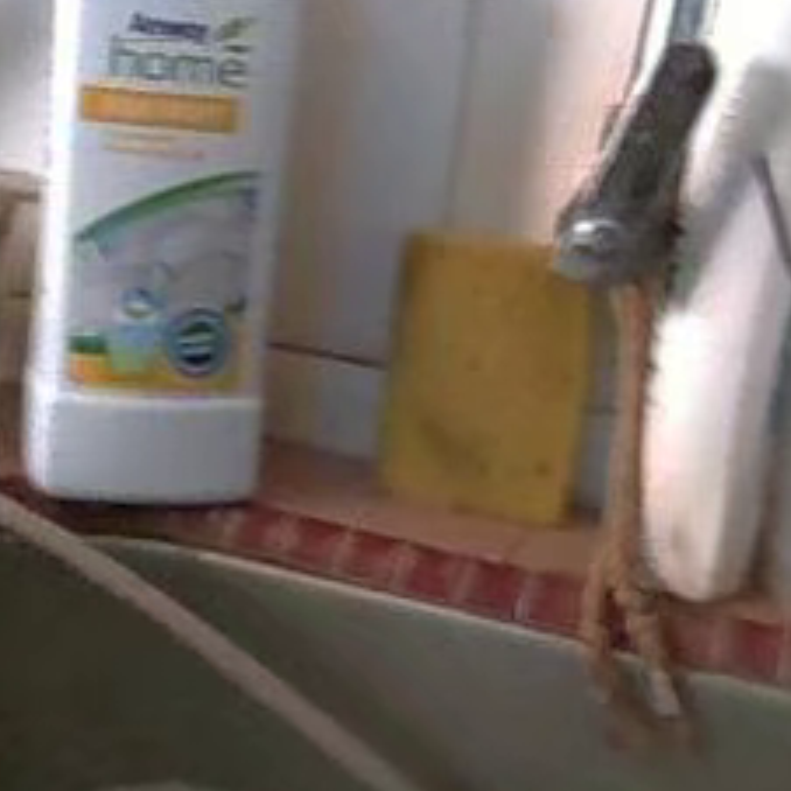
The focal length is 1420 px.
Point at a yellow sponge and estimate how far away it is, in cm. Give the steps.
Position in the image: (498, 334)
Opposite edges: (473, 509), (505, 242)
Size in pixels = sqrt((505 - 473)^2 + (509 - 242)^2) = 269 px
True size: about 8.7 cm
Depth = focal length * true size / size in pixels = 1420 * 8.7 / 269 = 45.9 cm
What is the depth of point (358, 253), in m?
0.487
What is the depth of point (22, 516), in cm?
42.8
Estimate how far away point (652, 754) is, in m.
0.408
